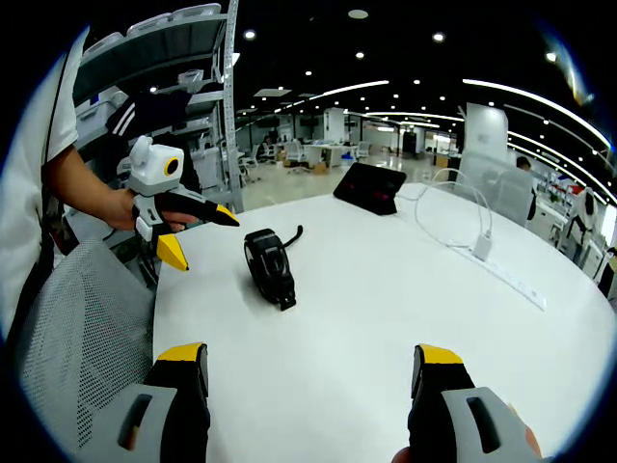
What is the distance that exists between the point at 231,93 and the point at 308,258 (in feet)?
2.918

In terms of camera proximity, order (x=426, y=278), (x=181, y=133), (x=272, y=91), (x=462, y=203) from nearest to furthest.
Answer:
1. (x=426, y=278)
2. (x=462, y=203)
3. (x=181, y=133)
4. (x=272, y=91)

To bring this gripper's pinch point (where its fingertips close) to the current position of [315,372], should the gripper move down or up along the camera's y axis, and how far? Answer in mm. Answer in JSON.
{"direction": "down", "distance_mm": 68}

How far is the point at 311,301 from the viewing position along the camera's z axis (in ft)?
0.891

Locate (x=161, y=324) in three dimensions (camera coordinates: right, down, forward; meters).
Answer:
(-0.215, 0.113, 0.218)

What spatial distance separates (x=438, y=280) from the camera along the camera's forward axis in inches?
11.59

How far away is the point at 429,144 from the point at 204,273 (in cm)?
630.1

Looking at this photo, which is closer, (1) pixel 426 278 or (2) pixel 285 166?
(1) pixel 426 278

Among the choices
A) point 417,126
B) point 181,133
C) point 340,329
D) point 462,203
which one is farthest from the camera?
point 417,126

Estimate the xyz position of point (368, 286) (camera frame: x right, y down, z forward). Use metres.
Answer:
(0.086, 0.062, 0.292)

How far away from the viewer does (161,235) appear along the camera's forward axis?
0.177 meters

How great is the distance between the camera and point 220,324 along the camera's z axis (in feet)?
0.761

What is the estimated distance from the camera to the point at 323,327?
0.763 feet

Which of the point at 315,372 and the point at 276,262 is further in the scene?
the point at 276,262

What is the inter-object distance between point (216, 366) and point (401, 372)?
200 millimetres

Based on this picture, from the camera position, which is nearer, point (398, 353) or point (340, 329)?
point (398, 353)

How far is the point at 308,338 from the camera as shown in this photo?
219 millimetres

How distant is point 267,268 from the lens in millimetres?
250

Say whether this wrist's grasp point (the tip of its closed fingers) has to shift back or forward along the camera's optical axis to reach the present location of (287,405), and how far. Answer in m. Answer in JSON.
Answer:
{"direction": "forward", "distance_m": 0.022}

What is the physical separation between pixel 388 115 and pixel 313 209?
19.833 feet

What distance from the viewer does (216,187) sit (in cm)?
108.8

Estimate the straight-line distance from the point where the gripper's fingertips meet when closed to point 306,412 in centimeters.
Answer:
9.3

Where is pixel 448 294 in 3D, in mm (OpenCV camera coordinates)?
(217, 77, 262)

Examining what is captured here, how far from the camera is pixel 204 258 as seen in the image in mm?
369

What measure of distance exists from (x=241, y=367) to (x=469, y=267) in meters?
0.421

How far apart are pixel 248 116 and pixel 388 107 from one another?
4115 millimetres

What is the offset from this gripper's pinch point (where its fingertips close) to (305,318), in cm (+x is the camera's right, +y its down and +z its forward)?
(-1.2, 3.0, 11.9)
